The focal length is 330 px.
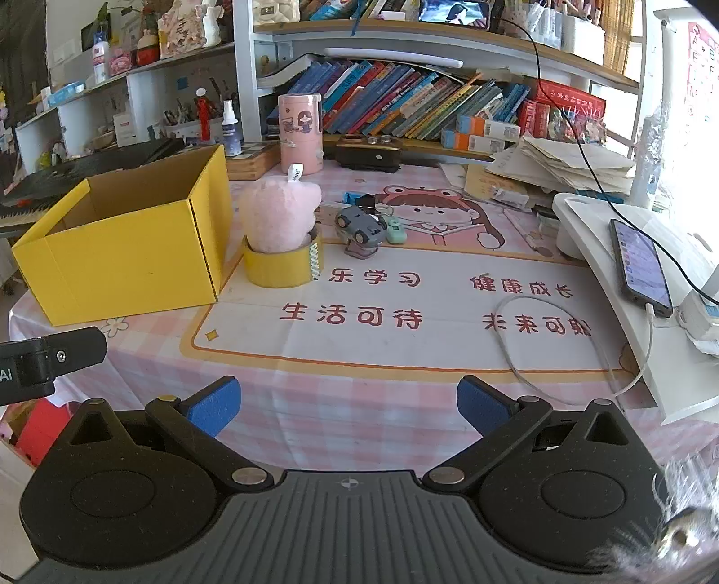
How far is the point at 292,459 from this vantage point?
325 mm

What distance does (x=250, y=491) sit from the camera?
0.171 feet

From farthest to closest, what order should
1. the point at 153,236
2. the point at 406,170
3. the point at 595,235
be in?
the point at 406,170 → the point at 595,235 → the point at 153,236

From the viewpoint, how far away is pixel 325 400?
25.2 cm

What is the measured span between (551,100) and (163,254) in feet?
2.810

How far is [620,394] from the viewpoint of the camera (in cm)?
22.8

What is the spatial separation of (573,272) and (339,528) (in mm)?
458

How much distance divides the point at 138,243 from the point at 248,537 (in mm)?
301

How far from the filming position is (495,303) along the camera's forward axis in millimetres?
332

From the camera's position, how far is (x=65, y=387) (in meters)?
0.382

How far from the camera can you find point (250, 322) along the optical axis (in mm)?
311

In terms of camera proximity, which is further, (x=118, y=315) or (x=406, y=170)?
(x=406, y=170)

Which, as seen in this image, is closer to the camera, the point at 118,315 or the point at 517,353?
the point at 517,353

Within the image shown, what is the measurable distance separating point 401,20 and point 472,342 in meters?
0.641

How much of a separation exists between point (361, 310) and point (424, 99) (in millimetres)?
604

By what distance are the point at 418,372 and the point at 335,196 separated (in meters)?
0.365

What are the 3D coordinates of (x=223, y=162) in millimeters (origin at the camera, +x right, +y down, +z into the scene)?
(-171, -188, 413)

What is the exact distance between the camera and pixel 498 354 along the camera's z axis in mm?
277

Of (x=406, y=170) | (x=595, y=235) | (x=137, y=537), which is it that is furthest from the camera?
(x=406, y=170)

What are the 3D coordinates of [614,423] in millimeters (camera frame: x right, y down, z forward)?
(69, 32, 62)

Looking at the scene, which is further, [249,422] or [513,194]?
[513,194]

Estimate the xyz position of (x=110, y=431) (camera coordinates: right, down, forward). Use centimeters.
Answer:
(-5.6, 3.1, 6.0)

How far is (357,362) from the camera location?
0.902 ft
